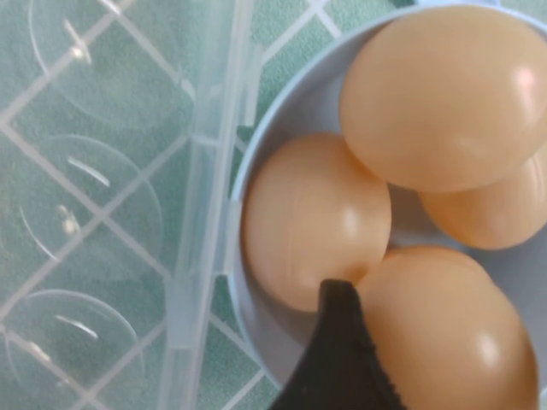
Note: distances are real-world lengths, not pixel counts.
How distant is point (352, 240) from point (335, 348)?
0.048 meters

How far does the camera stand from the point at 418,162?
0.366 feet

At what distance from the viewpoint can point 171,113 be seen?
172 mm

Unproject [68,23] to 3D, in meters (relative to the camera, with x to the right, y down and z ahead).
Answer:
(-0.063, -0.057, 0.161)

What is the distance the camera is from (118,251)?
0.175 m

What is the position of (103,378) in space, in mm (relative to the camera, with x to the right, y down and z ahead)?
(-60, 59, 184)

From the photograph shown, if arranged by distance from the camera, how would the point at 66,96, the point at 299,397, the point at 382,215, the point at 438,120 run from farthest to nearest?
the point at 66,96 → the point at 382,215 → the point at 438,120 → the point at 299,397

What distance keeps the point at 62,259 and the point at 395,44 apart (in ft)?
0.416

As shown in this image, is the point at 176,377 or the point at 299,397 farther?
the point at 176,377

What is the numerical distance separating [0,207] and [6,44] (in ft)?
0.166

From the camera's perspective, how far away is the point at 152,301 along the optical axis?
0.182m

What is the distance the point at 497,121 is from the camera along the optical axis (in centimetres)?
10.4

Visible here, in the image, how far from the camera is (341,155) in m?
0.130

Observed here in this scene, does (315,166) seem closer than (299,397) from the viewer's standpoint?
No

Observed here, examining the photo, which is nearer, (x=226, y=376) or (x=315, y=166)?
(x=315, y=166)

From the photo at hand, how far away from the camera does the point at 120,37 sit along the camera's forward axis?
163 millimetres

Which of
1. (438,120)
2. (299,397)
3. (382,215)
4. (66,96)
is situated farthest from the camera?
(66,96)

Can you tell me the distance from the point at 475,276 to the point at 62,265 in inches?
5.08

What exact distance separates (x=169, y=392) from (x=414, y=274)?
11.1cm

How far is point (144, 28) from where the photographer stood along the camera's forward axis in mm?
164

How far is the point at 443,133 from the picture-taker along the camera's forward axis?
0.106 m

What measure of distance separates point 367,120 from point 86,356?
0.426 feet

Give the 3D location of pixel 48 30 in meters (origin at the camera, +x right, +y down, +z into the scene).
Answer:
(-0.069, -0.055, 0.159)
